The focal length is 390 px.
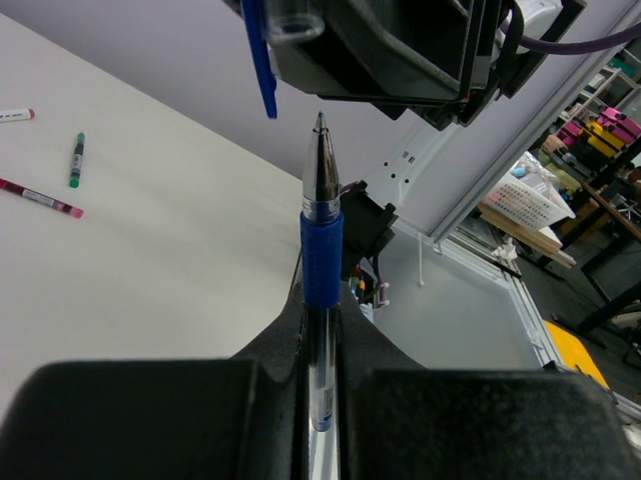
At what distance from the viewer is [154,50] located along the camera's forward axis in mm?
738

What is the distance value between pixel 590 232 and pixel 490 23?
4899mm

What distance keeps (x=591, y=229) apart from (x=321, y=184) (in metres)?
4.922

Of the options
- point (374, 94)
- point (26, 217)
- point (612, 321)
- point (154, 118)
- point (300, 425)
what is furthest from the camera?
point (612, 321)

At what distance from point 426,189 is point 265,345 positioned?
793 millimetres

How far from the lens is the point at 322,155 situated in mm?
88

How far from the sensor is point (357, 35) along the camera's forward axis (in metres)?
0.074

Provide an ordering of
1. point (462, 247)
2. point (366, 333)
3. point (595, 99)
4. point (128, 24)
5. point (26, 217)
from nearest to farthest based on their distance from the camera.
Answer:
point (366, 333) < point (26, 217) < point (128, 24) < point (462, 247) < point (595, 99)

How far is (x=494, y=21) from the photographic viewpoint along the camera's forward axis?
12.9 cm

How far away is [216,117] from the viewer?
799 mm

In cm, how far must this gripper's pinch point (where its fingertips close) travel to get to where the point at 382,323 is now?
45.4

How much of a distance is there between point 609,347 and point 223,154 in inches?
148.83

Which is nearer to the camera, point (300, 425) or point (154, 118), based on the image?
point (300, 425)

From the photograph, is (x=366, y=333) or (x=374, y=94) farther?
(x=374, y=94)

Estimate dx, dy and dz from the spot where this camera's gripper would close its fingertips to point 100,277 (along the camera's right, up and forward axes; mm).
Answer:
(-229, -18, 249)

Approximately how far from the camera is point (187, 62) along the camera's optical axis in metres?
0.746

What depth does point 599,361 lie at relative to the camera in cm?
294.7

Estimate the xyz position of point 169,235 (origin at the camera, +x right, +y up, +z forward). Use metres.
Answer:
(-0.196, 0.008, 0.491)

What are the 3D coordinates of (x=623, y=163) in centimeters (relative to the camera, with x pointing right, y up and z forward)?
(317.2, 83.6, 414.2)

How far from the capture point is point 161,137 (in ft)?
2.110

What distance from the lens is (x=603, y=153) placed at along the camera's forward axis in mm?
4553

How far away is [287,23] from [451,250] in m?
0.893

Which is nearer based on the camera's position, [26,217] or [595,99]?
[26,217]

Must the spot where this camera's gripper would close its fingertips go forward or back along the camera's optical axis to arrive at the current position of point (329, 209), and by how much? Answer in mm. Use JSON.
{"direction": "back", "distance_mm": 56}

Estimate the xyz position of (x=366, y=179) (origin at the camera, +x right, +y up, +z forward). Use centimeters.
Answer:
(5.1, 8.0, 50.8)

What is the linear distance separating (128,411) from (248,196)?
63.2 cm

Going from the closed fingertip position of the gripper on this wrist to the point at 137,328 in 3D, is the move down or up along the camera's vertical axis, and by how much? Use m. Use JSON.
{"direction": "down", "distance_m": 0.066}
